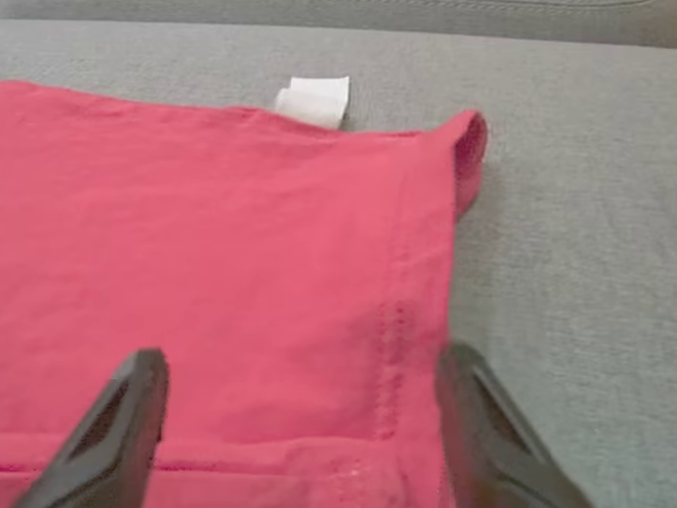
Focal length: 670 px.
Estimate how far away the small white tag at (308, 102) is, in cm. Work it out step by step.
True size ≈ 2.9 cm
Edges: (275, 102), (347, 102)
Size in pixels = 347 - 275 = 72 px
Depth = focal length * true size / size in pixels = 670 * 2.9 / 72 = 27.0 cm
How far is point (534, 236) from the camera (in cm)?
21.0
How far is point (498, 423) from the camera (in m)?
0.093
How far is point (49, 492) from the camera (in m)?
0.083
